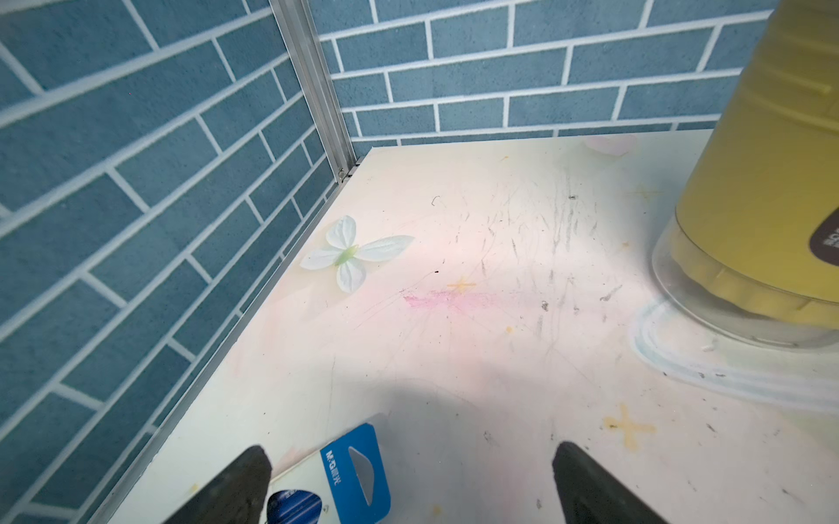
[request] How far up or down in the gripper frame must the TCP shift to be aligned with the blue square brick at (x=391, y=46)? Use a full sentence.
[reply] For the arm to point straight at the blue square brick at (x=391, y=46), its up/down shift in the gripper's own frame is 168 mm up.
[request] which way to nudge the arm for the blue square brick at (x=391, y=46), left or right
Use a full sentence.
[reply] The blue square brick at (x=391, y=46) is positioned to the gripper's left.
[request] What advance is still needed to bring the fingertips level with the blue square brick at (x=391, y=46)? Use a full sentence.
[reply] Moving straight along its axis, the tool tip reaches the level of the blue square brick at (x=391, y=46) after 395 mm.
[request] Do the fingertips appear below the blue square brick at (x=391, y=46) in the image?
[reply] Yes.
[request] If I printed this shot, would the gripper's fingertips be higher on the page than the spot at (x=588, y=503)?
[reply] Yes.
